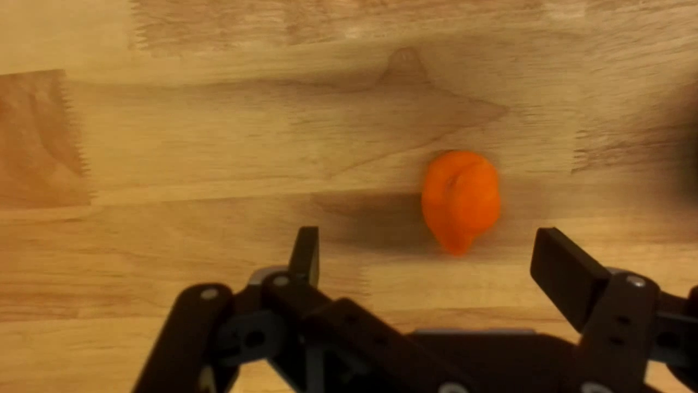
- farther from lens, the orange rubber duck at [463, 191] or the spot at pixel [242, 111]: the spot at pixel [242, 111]
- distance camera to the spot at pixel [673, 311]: 11.1 cm
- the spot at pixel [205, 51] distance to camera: 20.6 cm
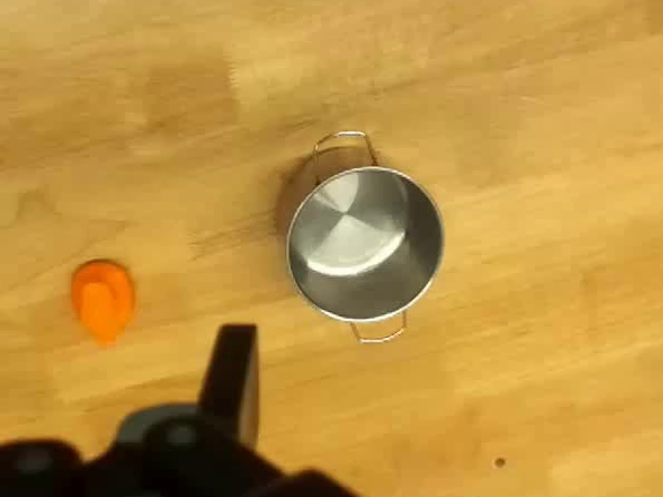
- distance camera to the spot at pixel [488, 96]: 52.5 cm
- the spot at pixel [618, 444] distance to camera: 64.1 cm
